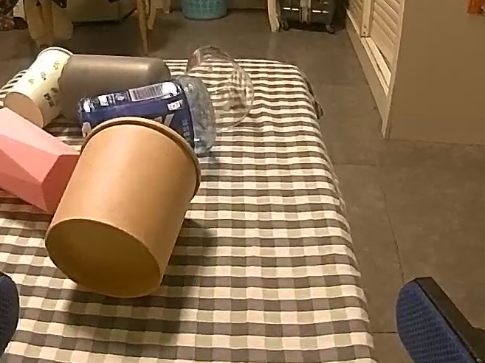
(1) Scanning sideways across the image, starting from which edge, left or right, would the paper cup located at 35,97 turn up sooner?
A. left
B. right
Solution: A. left
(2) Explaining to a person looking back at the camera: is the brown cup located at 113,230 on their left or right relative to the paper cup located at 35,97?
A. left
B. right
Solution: A. left
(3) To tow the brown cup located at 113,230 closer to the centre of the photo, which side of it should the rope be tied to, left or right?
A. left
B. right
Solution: B. right
